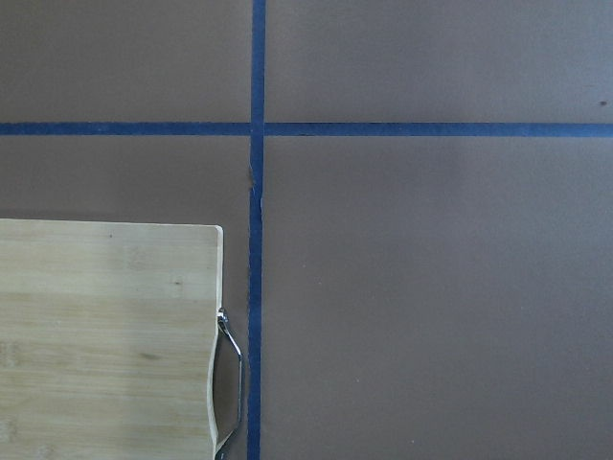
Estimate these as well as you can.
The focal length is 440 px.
Query: Find the metal handle and give the pixel. Return JSON.
Result: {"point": [240, 385]}
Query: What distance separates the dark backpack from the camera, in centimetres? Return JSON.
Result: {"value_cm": null}
Query: Please report the distance between the lens and the point at x=192, y=162. I need it in centimetres. Return JSON.
Result: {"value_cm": 34.6}
